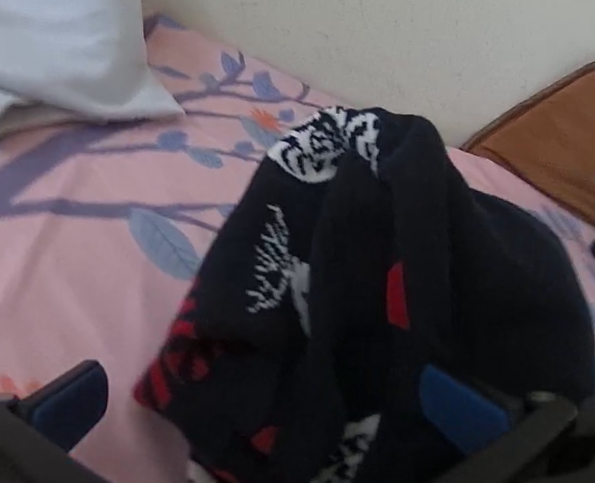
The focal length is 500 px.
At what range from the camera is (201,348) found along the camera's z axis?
14.2 cm

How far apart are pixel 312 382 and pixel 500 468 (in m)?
0.078

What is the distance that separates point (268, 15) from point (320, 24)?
0.048m

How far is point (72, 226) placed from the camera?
0.654 ft

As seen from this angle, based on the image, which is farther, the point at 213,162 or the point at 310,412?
the point at 213,162

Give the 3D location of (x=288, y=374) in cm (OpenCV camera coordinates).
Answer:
(-0.3, 4.0, 14.7)

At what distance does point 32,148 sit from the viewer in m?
0.219

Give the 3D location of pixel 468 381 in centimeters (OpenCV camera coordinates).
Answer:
(4.3, 3.4, 11.5)

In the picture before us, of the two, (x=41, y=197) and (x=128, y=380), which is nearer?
(x=128, y=380)

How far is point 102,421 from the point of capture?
14.9 centimetres

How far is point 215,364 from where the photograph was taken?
142 millimetres

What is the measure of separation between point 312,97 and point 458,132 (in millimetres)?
170

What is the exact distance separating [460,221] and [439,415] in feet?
0.178

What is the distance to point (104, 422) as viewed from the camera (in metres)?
0.148

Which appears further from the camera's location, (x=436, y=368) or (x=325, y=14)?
(x=325, y=14)

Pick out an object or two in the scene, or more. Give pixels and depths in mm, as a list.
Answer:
- brown cushion (585, 138): 499 mm

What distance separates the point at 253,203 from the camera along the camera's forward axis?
0.525ft

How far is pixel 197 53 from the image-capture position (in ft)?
1.259
